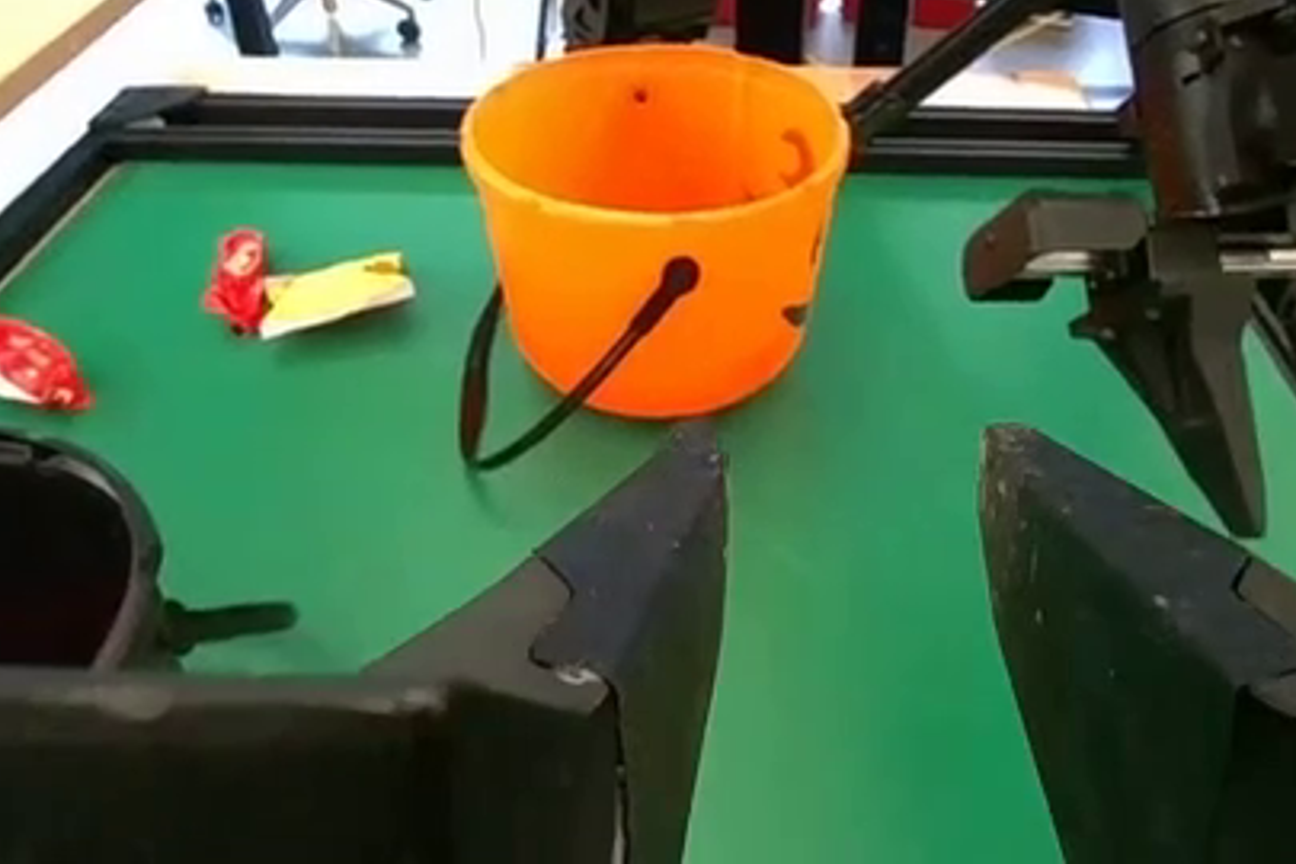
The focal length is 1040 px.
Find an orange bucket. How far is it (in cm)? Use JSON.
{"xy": [657, 155], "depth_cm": 57.6}
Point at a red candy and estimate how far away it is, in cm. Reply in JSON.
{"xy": [17, 363], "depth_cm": 51.1}
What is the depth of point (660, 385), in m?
0.48
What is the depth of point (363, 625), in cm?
41.4
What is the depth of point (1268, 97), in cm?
28.9
